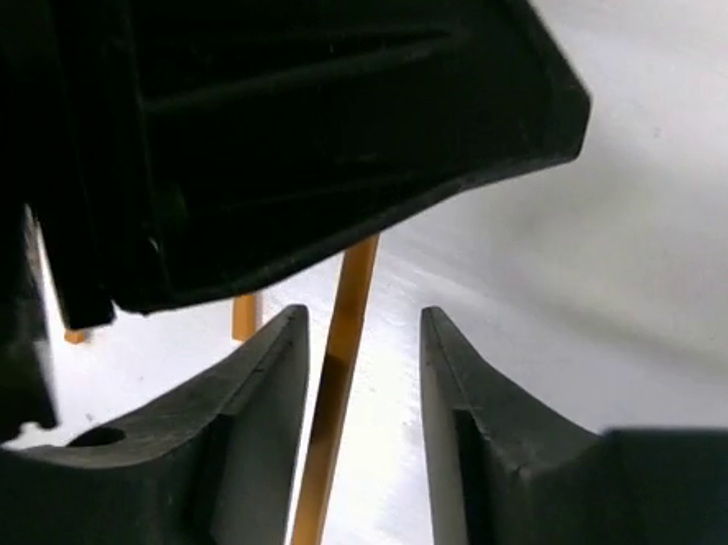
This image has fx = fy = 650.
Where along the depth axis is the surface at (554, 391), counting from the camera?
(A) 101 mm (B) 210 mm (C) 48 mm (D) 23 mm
(B)
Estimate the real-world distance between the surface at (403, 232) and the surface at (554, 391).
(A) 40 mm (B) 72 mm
(B)
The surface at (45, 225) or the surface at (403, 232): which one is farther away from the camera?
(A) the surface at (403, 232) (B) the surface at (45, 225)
(A)
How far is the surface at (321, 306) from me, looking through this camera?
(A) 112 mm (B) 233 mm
(B)
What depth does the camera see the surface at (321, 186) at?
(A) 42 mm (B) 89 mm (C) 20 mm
(B)
